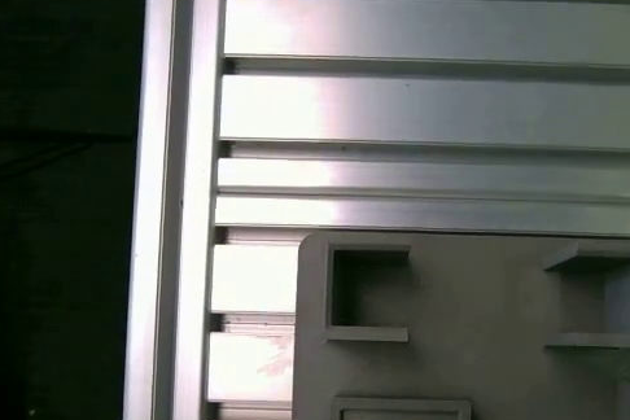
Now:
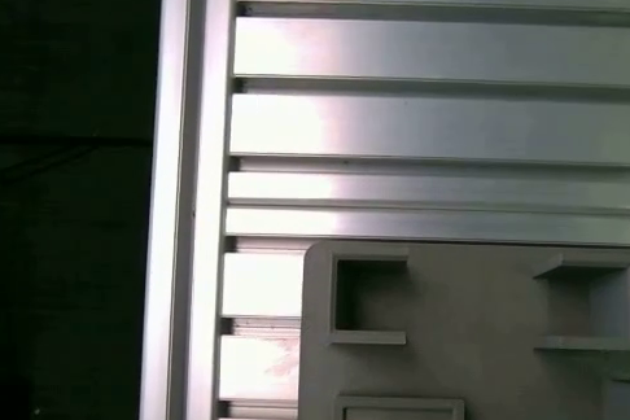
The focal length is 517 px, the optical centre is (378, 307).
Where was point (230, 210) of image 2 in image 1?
[220, 199]
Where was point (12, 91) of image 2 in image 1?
[7, 87]
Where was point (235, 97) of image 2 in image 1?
[225, 79]
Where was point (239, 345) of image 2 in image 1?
[229, 343]
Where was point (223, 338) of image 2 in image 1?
[212, 336]
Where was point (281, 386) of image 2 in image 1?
[275, 387]
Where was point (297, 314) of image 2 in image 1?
[292, 310]
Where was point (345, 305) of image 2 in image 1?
[342, 299]
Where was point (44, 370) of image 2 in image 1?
[39, 369]
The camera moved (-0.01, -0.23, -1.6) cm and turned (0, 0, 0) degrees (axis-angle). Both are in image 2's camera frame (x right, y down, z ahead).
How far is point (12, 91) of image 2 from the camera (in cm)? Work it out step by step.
In image 1: (7, 87)
Lens distortion: too large to triangulate
Estimated depth: about 112.2 cm
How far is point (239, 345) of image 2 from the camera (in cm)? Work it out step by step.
In image 1: (229, 343)
Lens distortion: small
Corrected for the turn = (229, 343) rotated by (0, 0, 0) degrees = (229, 343)
Disparity in x = 229 - 239 = -10 px
Pixels from centre = 229 - 378 = -149 px
Depth = (focal length * move right - pixels from centre * move ahead) / disparity = (517 * (-0.01) - (-149) * (-1.6)) / (-10) = (-5.17 - 238.4) / (-10) = -243.57 / (-10) = 24.4 cm
